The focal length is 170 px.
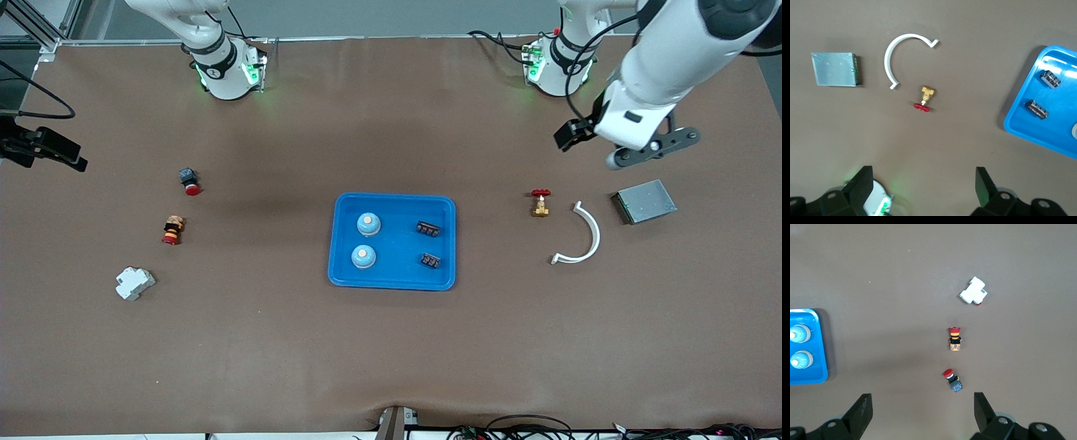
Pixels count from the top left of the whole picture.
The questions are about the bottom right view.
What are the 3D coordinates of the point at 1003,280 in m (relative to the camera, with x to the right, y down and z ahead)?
(0.233, -0.173, 0.578)

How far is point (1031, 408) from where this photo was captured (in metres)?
0.647

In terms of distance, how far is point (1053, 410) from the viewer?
2.123 ft

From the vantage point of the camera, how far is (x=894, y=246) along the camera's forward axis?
56.6cm

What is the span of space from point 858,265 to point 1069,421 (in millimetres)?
953

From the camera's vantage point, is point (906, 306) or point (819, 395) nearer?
point (906, 306)

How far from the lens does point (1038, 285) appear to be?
1.897ft

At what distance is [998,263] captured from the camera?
0.570m

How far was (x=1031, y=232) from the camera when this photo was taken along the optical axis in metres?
0.553

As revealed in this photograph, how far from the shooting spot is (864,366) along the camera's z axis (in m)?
0.630

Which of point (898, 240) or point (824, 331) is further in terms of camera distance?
point (824, 331)

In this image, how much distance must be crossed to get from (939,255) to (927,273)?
0.068 meters

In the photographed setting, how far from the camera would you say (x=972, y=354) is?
61.8 cm

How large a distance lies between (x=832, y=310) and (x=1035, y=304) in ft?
2.301

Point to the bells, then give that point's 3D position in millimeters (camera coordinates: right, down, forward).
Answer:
(800, 359), at (-460, 92, 590)

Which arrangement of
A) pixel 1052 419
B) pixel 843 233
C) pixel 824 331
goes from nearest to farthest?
pixel 843 233 < pixel 824 331 < pixel 1052 419

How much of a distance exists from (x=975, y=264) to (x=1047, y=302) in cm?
28.0

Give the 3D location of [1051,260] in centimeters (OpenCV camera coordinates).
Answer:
(38.5, -23.6, 56.5)
